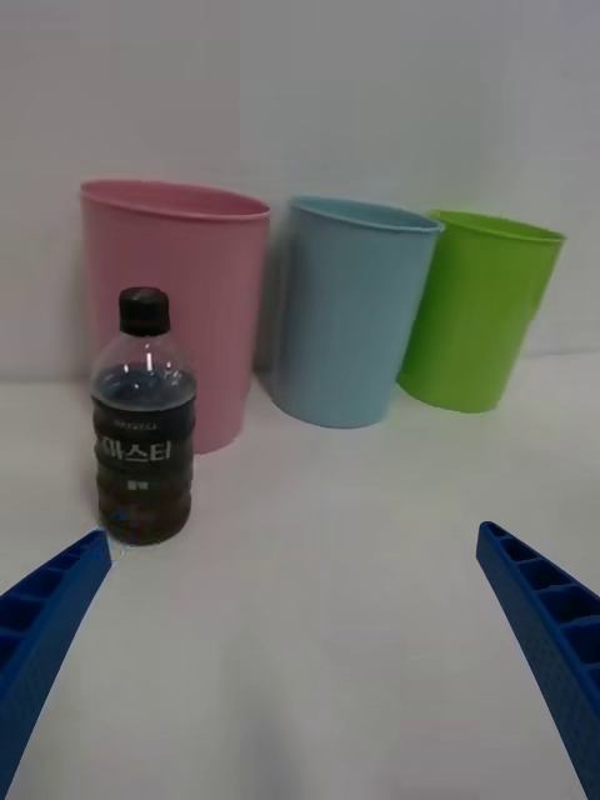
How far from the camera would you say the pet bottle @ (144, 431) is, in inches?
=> Around 12.3 inches
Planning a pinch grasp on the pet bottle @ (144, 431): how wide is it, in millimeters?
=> Around 66 millimeters
